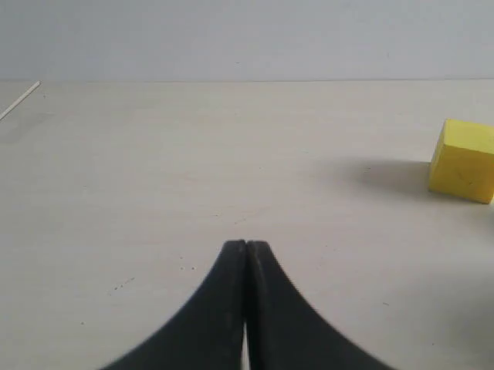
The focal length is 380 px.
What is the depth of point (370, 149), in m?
0.49
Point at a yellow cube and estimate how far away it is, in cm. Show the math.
Pixel: (463, 161)
Opposite edges: (459, 198), (472, 122)
Span in pixels = sqrt((472 - 459)^2 + (198 - 122)^2) = 77 px
Real span ≈ 8.2 cm
Depth = focal length * real span / span in pixels = 380 * 8.2 / 77 = 40.5 cm
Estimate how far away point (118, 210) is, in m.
0.40
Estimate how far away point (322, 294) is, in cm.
31.2
